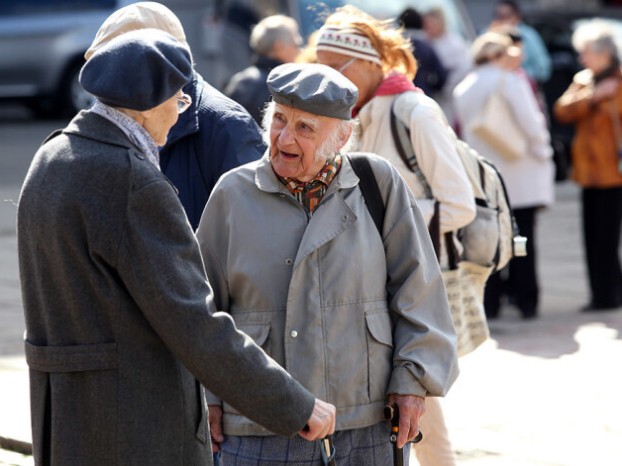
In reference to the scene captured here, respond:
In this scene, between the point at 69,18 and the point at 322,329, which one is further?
the point at 69,18

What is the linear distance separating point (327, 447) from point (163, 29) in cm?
187

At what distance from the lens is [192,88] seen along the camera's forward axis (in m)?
7.55

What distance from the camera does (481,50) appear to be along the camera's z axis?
15.9 metres

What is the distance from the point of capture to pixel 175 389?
5159 mm

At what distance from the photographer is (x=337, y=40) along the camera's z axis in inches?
330

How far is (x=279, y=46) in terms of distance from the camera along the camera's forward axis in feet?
52.1

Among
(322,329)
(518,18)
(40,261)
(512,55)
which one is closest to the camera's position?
(40,261)

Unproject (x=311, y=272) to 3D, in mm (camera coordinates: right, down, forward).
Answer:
(1, 110, 6137)

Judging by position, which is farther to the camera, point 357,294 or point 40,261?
point 357,294

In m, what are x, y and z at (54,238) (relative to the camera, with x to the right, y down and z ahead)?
(-0.57, 0.01, 4.91)

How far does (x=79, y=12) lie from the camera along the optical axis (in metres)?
33.0

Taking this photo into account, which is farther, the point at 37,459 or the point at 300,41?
the point at 300,41

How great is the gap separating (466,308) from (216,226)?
7.34 feet

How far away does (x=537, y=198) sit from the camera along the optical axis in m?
15.7

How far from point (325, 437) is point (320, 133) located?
2.98 ft

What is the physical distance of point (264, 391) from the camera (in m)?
5.17

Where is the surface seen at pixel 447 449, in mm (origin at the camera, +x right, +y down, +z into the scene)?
(514, 818, 8368)

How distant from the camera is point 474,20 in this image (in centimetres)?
3985

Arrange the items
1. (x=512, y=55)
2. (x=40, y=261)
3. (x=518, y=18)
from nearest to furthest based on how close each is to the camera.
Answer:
1. (x=40, y=261)
2. (x=512, y=55)
3. (x=518, y=18)

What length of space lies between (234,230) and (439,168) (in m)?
2.34

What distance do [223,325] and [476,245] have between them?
374cm

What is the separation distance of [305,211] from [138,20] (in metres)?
1.26
